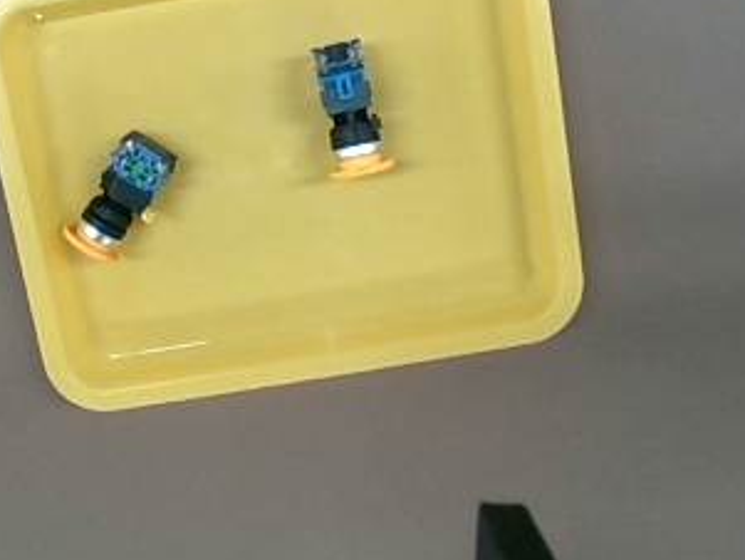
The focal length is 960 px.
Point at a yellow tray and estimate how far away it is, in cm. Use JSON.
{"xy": [273, 273], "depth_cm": 60.5}
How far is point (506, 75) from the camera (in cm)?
58.0
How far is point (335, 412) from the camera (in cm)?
61.9
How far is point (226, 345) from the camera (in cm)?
61.1
